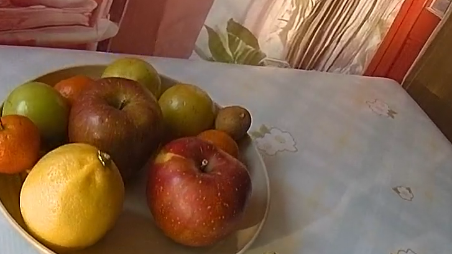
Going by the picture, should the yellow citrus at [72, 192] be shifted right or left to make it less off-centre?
right
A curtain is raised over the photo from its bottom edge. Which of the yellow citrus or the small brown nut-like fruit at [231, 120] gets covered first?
the yellow citrus
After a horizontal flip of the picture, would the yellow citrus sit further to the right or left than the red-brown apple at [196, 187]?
right
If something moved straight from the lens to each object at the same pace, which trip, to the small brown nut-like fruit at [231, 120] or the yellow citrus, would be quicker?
the yellow citrus
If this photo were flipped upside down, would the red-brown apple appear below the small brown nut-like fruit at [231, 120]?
no
